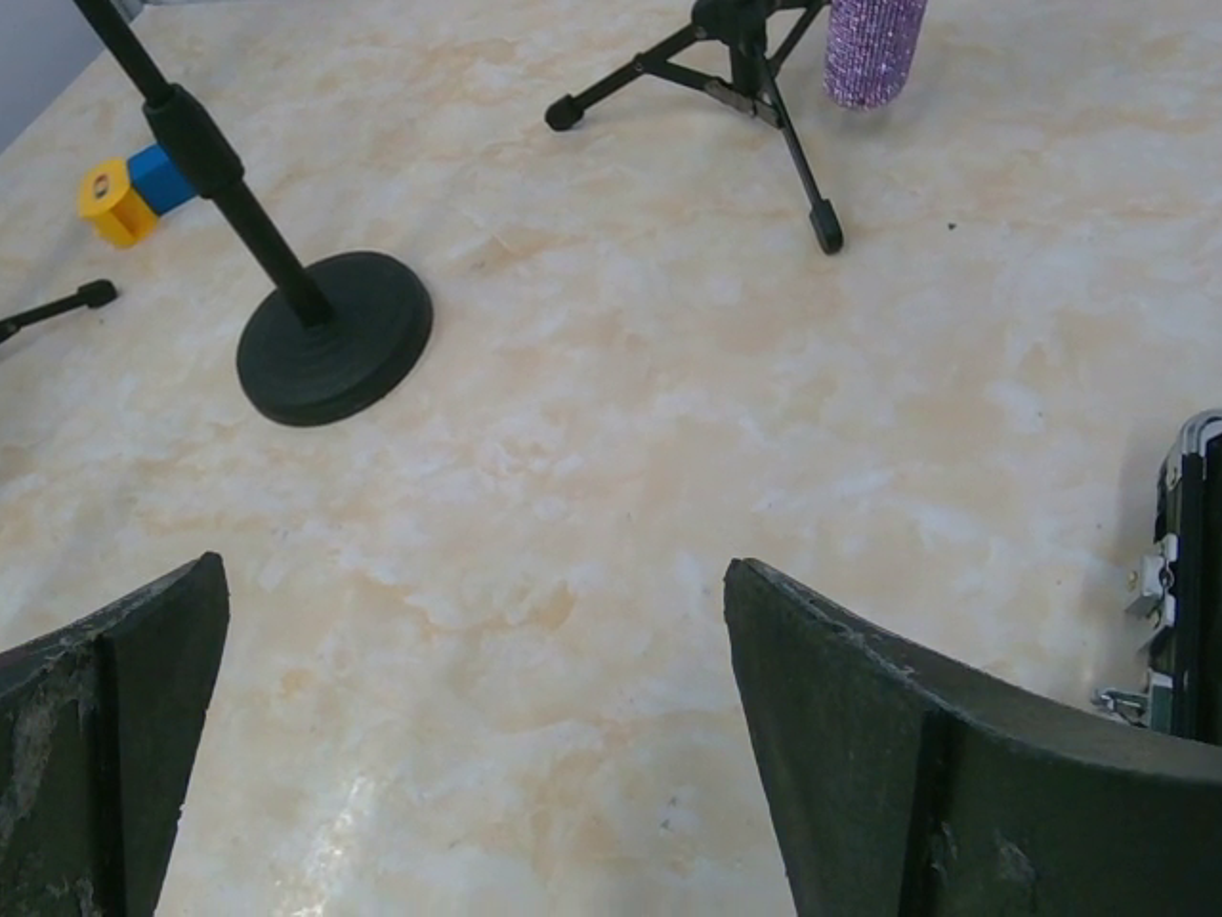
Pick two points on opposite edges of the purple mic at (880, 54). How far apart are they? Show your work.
True span: about 3.5 cm
Edges: (827, 54), (913, 54)
Apparent span = 913 - 827 = 86 px
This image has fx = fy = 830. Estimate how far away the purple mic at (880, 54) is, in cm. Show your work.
Distance = focal length * true span / apparent span = 830 * 3.5 / 86 = 33.8 cm
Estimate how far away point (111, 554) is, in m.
0.41
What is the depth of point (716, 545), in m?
0.31
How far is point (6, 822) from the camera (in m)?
0.08
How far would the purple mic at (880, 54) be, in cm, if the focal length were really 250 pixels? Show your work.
Distance = focal length * true span / apparent span = 250 * 3.5 / 86 = 10.2 cm
